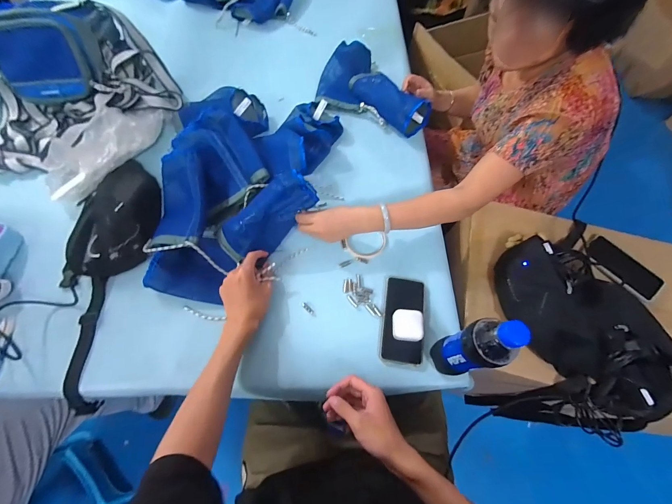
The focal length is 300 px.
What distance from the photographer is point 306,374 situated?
53.9cm

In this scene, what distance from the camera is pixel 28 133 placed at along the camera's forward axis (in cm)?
71.7

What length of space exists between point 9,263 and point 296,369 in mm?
607

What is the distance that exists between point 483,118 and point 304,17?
698 mm

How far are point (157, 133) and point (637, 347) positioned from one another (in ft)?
3.567

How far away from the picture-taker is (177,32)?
952 mm

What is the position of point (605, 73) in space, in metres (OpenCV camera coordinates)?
(0.496, -0.328, 0.557)

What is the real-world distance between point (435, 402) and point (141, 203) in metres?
0.737

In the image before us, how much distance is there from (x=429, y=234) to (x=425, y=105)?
12.78 inches

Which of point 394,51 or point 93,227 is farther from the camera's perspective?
point 394,51

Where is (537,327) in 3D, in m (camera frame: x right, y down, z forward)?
(0.385, 0.145, 0.580)

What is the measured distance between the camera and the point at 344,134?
2.625 feet

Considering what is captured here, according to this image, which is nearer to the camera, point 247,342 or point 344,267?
point 247,342

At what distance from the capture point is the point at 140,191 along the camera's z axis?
64.6 centimetres

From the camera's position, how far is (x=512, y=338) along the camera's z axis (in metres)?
0.351

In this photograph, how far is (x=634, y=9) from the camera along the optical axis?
1.572 feet

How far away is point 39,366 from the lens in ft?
1.724

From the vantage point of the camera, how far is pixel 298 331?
56.7 cm

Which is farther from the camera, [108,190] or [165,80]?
[165,80]

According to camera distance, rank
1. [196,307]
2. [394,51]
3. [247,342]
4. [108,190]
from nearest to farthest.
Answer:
[247,342]
[196,307]
[108,190]
[394,51]

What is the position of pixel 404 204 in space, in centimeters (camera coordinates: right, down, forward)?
(13.9, -9.7, 61.6)

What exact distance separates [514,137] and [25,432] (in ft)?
3.814

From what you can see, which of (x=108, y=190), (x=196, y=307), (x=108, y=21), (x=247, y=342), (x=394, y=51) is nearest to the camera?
(x=247, y=342)
